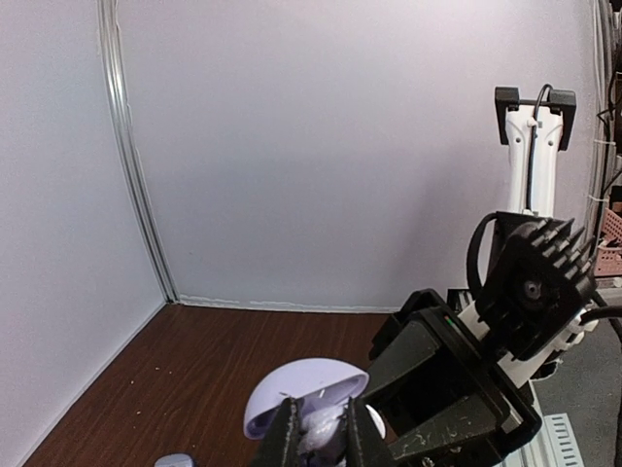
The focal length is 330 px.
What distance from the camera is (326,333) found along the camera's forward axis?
0.615 metres

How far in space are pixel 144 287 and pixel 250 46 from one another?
615 mm

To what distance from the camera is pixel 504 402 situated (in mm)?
120

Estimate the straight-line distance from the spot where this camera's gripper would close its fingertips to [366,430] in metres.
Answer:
0.024

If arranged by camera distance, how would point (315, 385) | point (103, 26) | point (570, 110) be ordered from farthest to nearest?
point (103, 26), point (570, 110), point (315, 385)

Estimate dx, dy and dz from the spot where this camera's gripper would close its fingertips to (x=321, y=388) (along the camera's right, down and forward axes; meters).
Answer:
(-0.001, -0.006, 0.006)

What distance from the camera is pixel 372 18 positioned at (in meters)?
0.485

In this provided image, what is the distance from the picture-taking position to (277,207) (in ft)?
2.211

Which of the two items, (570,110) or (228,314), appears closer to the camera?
(570,110)

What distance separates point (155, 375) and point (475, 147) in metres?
0.735

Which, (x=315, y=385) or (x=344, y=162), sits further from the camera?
(x=344, y=162)

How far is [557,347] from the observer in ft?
0.371

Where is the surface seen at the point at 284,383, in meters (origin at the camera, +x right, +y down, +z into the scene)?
(-0.012, 0.046, 0.101)

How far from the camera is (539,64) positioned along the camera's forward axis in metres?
0.444

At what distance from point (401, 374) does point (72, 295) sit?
668 mm

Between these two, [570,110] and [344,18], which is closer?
[570,110]

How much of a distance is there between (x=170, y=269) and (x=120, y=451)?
1.698 feet

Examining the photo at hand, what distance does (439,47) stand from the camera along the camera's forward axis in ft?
1.579

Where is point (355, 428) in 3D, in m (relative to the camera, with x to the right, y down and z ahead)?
(0.009, 0.047, 0.074)

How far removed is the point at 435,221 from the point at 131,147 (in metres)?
0.711

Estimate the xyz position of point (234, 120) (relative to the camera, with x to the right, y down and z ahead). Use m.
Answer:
(-0.172, -0.249, 0.617)

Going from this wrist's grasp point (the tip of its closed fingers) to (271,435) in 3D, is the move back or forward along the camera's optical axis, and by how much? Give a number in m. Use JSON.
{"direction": "back", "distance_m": 0.022}

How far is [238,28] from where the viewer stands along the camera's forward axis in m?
0.537

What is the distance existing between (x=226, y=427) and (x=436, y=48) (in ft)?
2.334

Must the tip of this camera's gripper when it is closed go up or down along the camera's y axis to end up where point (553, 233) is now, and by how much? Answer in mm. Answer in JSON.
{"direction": "up", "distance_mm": 56}

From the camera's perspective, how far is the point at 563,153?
1.608 feet

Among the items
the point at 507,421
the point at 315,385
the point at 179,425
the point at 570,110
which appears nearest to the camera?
the point at 315,385
